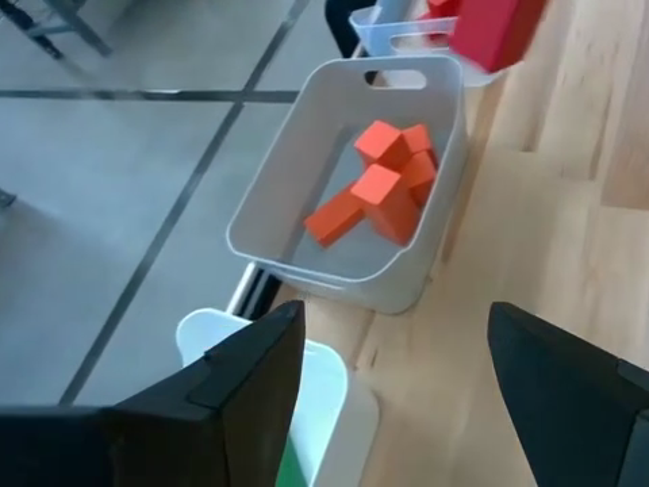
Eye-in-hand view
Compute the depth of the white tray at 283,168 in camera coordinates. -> 37.1 cm.
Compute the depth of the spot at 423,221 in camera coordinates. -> 29.4 cm.
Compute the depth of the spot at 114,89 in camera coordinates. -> 265.1 cm.
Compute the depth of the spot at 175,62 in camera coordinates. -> 250.9 cm.
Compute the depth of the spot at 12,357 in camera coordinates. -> 183.6 cm.
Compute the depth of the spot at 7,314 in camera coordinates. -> 199.8 cm.
